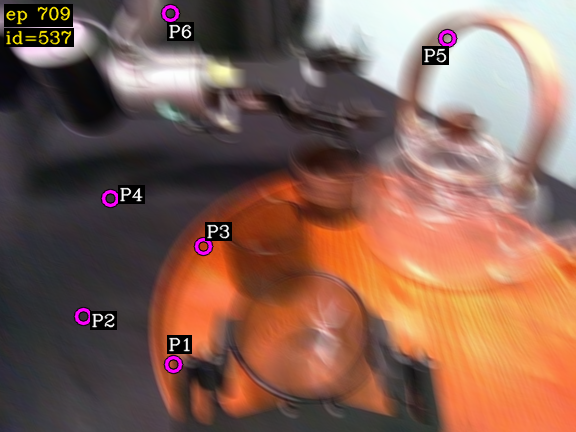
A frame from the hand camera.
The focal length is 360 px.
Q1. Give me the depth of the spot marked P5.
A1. 258 mm

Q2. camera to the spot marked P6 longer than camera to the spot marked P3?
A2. Yes

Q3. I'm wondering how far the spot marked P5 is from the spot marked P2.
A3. 359 mm

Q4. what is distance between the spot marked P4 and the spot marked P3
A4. 169 mm

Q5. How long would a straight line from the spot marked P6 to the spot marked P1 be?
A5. 839 mm

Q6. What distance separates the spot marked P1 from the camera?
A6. 246 mm

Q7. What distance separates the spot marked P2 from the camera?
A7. 292 mm

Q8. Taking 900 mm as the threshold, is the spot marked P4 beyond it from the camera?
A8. No

